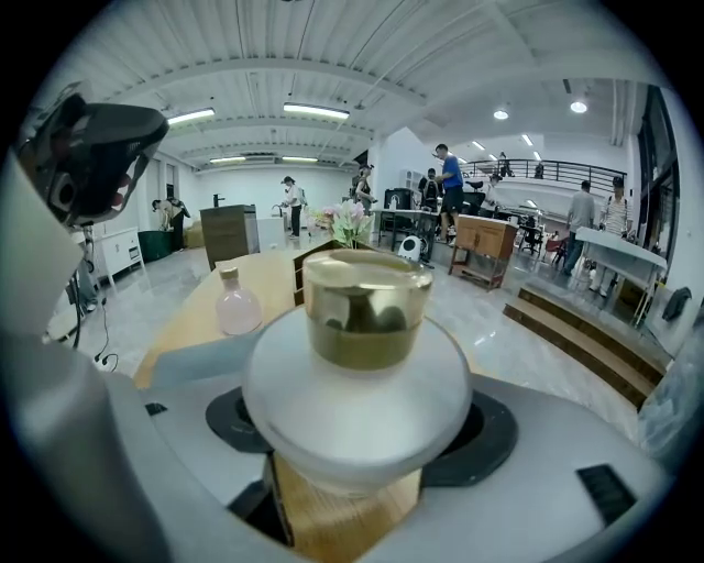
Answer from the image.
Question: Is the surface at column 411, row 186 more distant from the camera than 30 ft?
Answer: no

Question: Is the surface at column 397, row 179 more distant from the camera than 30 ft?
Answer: no

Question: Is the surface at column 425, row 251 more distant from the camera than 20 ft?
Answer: no

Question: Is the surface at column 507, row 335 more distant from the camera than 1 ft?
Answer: yes

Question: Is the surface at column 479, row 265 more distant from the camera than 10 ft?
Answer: no

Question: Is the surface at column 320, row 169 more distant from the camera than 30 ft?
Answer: no

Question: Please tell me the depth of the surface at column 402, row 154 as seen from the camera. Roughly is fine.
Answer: The camera is 14 ft from the surface at column 402, row 154.

